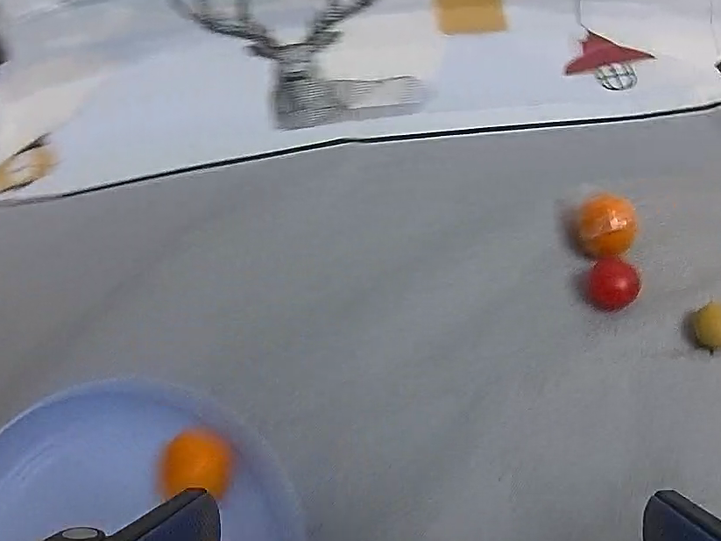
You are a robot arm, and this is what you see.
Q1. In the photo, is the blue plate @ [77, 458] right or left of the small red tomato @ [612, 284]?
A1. Left.

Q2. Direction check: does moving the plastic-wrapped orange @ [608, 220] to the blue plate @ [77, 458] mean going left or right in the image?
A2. Left.

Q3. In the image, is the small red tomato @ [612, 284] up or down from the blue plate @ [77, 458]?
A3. Up.

